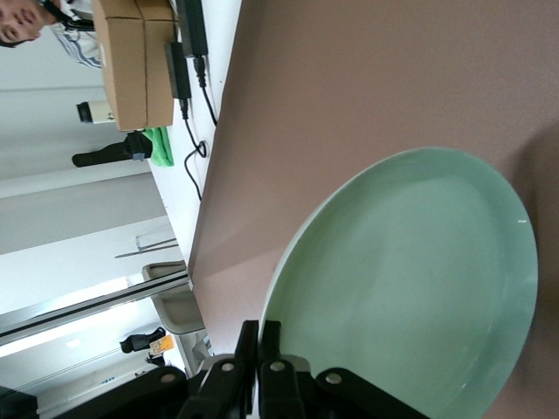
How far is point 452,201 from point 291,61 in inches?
9.81

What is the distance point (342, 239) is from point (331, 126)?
189 mm

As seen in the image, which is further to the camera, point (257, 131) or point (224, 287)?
point (224, 287)

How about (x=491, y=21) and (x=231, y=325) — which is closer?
(x=491, y=21)

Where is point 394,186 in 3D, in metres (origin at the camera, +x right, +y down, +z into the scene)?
(0.053, -0.013, 0.158)

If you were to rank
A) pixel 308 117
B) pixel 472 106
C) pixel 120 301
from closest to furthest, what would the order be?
pixel 472 106, pixel 308 117, pixel 120 301

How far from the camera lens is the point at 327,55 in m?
0.302

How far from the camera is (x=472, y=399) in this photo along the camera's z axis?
19.4 centimetres

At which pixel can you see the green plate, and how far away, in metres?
[410,289], 0.180 metres

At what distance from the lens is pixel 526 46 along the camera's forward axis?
17.6cm

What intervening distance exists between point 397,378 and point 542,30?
0.645ft

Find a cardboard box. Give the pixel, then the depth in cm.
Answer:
(132,61), 61.7 cm

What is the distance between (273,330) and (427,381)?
0.356 ft

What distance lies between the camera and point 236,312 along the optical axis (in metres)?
0.770

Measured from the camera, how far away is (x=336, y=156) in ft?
1.079

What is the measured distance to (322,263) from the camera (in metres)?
0.161

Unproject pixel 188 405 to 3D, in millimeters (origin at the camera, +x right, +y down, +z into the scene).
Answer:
(-25, 51, 90)

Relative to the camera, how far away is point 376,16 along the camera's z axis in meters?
0.248

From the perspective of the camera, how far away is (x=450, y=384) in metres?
0.196
